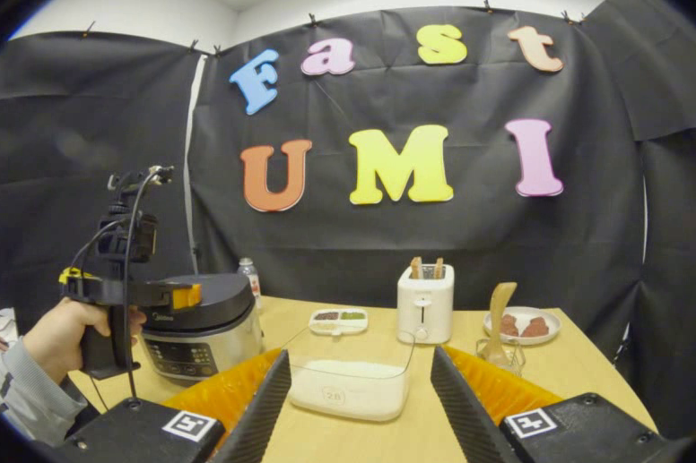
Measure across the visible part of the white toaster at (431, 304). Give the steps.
Actual span ≈ 12.5 cm
Edges: (397, 304), (452, 304)
Span in pixels = 452 - 397 = 55 px
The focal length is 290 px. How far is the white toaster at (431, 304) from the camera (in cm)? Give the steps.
Distance from the camera = focal length · actual span / span in pixels = 290 · 12.5 / 55 = 65.9 cm
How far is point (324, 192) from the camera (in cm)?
102.6
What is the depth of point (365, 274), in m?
0.998
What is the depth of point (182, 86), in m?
0.877
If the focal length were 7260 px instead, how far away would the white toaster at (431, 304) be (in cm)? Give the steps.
Distance from the camera = focal length · actual span / span in pixels = 7260 · 12.5 / 55 = 1650.0 cm
